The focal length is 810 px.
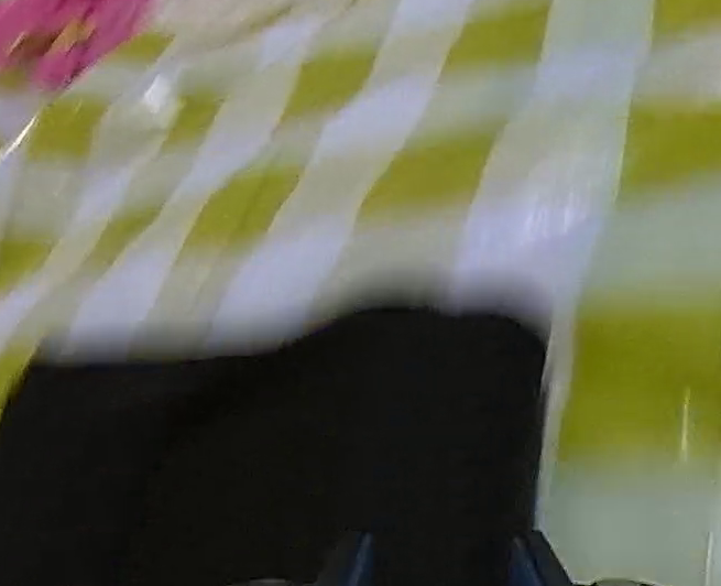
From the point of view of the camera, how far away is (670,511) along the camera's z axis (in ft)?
0.643

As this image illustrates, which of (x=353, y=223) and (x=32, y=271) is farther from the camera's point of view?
(x=32, y=271)

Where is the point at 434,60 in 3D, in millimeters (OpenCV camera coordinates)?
(38, -126, 429)

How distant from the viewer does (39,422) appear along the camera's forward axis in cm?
26.9

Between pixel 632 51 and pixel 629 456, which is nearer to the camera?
pixel 629 456

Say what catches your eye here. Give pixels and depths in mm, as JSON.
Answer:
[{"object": "pants", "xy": [279, 453], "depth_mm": 222}]

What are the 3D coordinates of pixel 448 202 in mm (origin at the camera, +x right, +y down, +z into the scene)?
(35, -37, 330)

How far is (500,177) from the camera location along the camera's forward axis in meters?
0.325

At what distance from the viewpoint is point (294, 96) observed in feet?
1.594

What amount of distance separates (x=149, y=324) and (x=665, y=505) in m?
0.261

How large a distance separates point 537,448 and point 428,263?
0.106 meters

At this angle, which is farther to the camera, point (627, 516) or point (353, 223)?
point (353, 223)

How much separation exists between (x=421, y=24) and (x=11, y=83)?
0.464 m

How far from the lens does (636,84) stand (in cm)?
32.7

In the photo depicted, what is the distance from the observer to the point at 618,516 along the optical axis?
0.203 metres

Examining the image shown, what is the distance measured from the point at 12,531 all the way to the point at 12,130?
0.511 meters

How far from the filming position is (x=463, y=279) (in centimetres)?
29.1

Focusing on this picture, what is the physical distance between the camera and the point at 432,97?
1.318 ft
